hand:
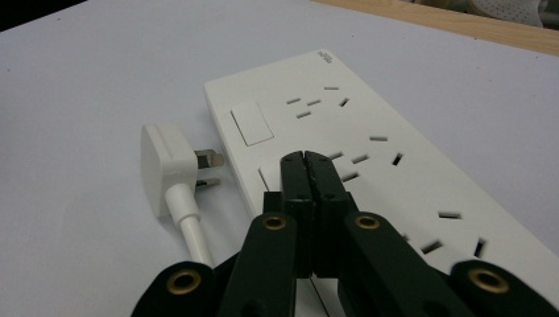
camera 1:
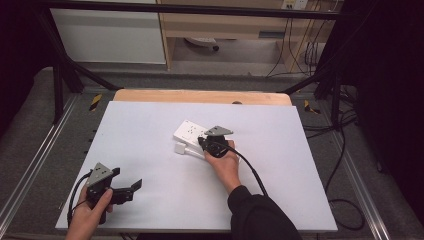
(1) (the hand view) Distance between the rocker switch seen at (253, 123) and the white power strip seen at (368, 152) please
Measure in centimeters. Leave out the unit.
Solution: 5.7
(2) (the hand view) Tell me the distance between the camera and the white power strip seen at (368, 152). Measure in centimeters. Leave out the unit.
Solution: 12.6
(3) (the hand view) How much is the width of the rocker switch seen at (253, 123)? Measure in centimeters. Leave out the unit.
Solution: 1.3
